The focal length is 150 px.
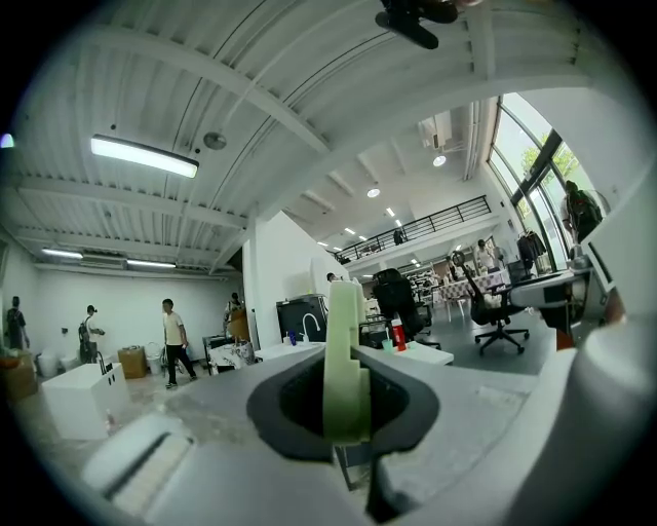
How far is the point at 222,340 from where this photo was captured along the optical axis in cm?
221.4

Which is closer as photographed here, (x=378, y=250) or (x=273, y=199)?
(x=273, y=199)

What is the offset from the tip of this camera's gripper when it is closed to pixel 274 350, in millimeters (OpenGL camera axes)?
(-626, -829, -1368)

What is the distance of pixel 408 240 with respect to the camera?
6.073 meters

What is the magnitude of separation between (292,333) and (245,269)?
1803mm

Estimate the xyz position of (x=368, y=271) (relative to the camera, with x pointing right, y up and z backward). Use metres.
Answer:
(1.754, -0.183, -7.556)

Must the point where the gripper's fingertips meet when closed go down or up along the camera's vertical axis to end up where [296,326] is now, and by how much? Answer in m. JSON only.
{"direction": "down", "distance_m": 0.704}

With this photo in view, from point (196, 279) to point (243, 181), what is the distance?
3.862 meters

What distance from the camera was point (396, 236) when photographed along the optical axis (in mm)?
6483

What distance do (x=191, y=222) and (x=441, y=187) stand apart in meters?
8.237

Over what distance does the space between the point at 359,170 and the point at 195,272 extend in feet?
23.174

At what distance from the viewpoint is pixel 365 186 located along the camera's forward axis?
6.933 metres

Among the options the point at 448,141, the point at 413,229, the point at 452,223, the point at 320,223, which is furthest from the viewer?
the point at 320,223

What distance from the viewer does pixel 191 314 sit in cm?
339.3

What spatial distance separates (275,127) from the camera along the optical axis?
1164 mm

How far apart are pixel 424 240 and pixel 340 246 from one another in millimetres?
4502

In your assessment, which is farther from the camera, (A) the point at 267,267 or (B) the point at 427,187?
(B) the point at 427,187

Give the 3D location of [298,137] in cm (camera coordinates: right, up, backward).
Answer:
(-36.4, 138.7, -133.0)

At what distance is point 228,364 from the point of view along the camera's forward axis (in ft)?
5.062

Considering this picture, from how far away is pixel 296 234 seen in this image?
4.092m

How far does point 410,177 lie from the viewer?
19.407 feet

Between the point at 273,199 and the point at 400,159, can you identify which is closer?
the point at 273,199

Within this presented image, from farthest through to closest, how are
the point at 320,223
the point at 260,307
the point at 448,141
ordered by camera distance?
1. the point at 320,223
2. the point at 448,141
3. the point at 260,307

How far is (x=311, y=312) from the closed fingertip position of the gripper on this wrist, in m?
1.929

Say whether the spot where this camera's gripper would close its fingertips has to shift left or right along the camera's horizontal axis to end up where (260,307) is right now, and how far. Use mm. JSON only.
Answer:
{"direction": "left", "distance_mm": 974}

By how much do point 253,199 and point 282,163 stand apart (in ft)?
2.694

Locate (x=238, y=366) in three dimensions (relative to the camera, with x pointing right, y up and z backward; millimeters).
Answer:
(-1166, -1220, -1558)
